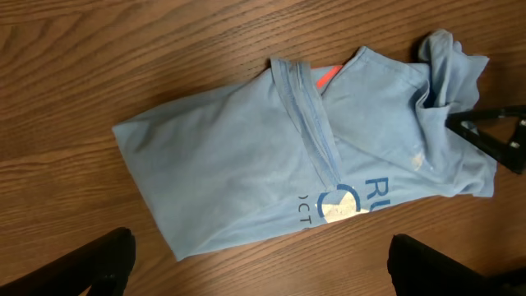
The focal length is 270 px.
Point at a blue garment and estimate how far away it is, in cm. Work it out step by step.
Pixel: (269, 156)
Edges: (294, 62), (326, 222)
Apparent size = √((326 − 294)² + (222 − 62)²) = 163 px
True size ≈ 21.1 cm
Distance = focal length × true size ÷ apparent size = 270 × 21.1 ÷ 163 = 35.0 cm
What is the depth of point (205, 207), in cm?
32.9
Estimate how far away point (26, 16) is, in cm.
24.9
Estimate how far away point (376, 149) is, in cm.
33.7
